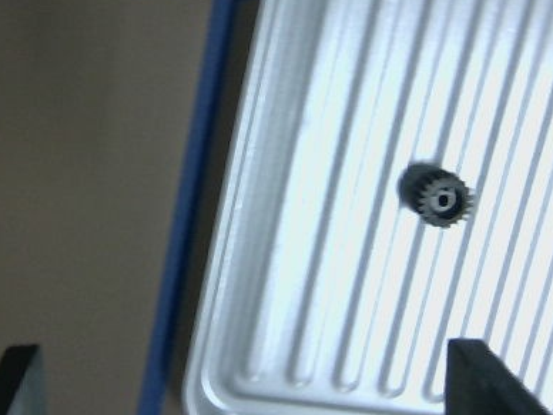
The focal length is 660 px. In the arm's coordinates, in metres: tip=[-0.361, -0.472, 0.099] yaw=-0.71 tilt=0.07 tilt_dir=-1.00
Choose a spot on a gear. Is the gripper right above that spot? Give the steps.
Gear: at (433, 190)
Going straight down, the gripper lands at: (204, 236)
Error right in the image ≈ 0.088 m
Error up in the image ≈ 0.019 m
Image right, in the arm's axes = (cos(yaw), sin(yaw)) = (cos(-0.71), sin(-0.71)) = (0.758, -0.652)
Image up, in the arm's axes = (-sin(yaw), cos(yaw)) = (0.652, 0.758)
Move = error right × image right + error up × image up = 0.088 × (0.758, -0.652) + 0.019 × (0.652, 0.758) = (0.079, -0.043) m
Target = tip + move = (-0.361, -0.472) + (0.079, -0.043) = (-0.282, -0.515) m
Length of the move = √(0.079² + (-0.043)²) = 0.090 m
Lined up (within 0.02 m)? 0.090 ≥ 0.02, so no
